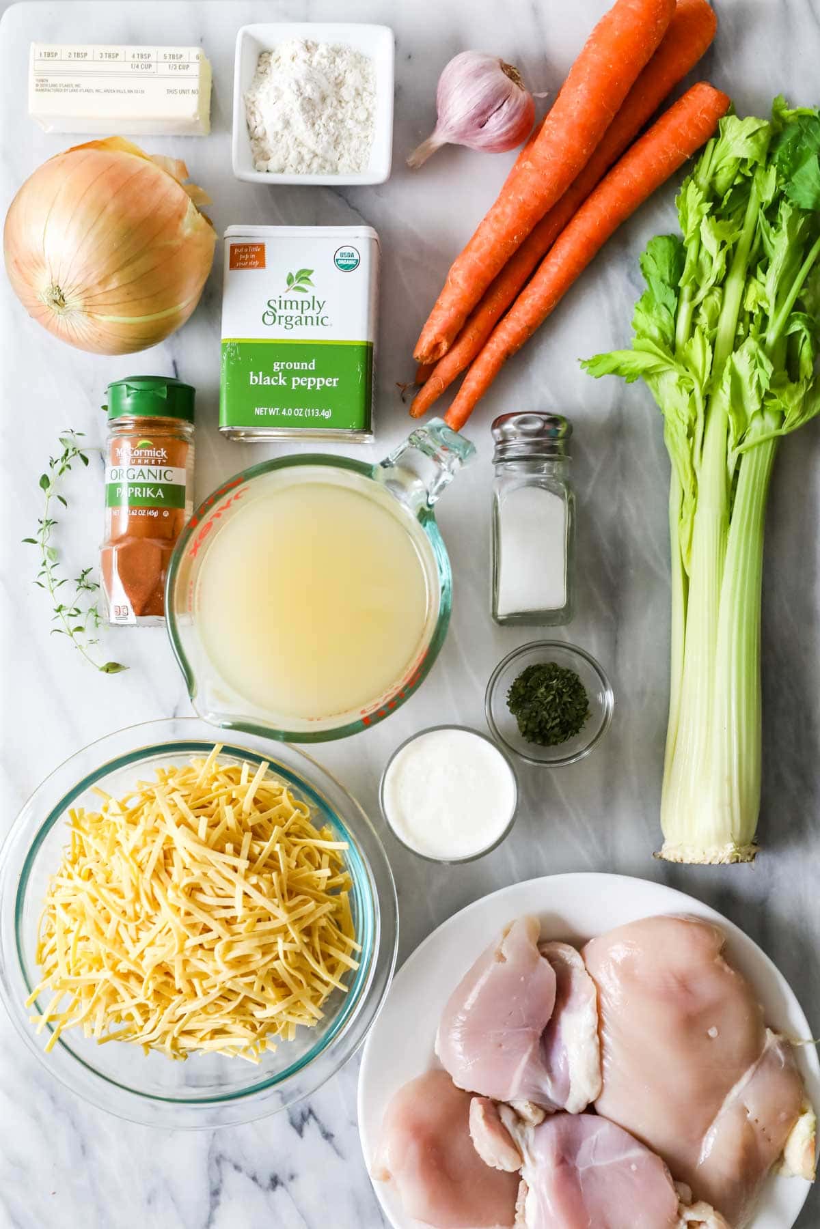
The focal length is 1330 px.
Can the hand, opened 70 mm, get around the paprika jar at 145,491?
yes
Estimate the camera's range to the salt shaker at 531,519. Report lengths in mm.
593 mm
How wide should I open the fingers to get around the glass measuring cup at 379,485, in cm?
11.4 cm
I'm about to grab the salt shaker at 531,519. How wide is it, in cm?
3.5 cm
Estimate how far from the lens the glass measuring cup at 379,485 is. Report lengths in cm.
54.9 cm
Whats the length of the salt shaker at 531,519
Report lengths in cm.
9.3 cm
